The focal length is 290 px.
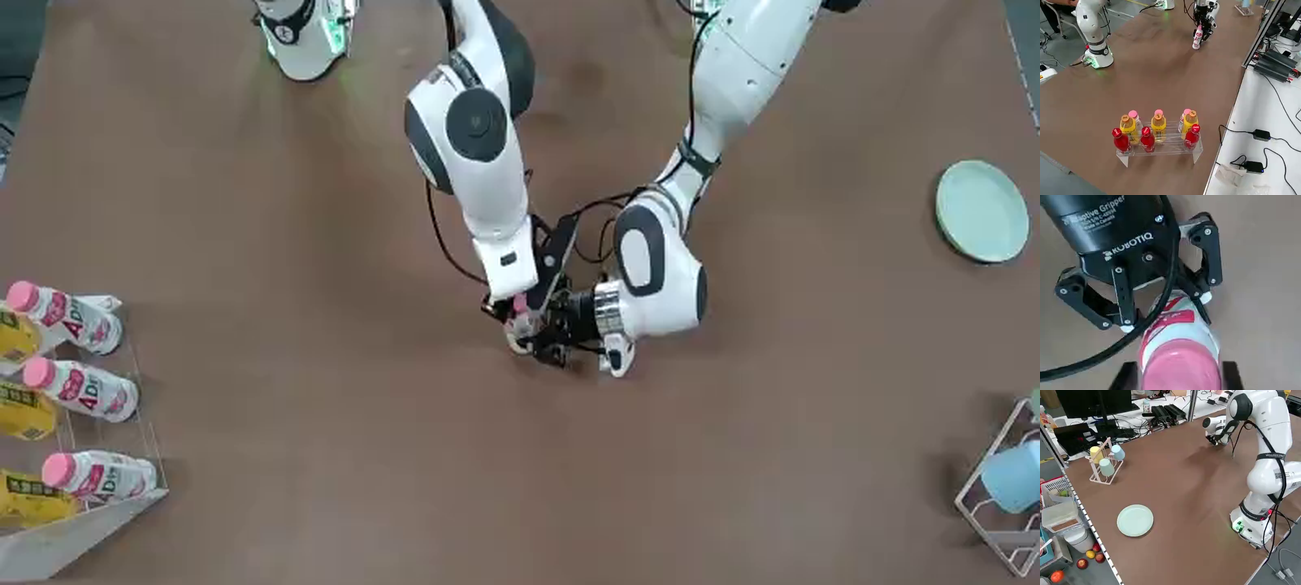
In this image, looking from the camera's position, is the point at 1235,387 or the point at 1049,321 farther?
the point at 1049,321

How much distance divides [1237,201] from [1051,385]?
11.98 inches

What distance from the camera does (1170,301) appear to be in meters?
0.22

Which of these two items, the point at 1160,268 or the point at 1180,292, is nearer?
the point at 1160,268

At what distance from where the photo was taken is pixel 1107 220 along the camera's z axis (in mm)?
166

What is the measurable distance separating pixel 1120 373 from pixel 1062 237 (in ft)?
0.82

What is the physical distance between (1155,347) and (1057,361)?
236 mm

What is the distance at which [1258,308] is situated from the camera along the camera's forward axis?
0.34m

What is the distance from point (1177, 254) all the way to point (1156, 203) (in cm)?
3.5

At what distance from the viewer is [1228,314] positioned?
34.0 centimetres

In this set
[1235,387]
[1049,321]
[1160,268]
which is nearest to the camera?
[1235,387]

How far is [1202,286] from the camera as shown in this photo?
0.735 ft

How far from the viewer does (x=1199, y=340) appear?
161 millimetres

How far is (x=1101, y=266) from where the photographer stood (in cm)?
19.1

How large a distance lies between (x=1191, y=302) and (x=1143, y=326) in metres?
0.04

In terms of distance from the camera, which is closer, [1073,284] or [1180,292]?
[1073,284]

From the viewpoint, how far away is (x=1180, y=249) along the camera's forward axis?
0.34 m

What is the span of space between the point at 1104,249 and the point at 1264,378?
256 mm

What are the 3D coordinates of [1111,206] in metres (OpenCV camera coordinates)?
(-0.033, -0.048, 0.162)

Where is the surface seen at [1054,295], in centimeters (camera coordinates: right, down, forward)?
(-13.2, 0.2, 35.2)

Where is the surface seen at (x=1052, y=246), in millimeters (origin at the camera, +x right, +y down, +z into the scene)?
(-135, -53, 348)

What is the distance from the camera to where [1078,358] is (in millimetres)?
356

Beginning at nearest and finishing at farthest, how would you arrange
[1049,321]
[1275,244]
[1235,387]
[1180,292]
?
[1235,387]
[1180,292]
[1275,244]
[1049,321]
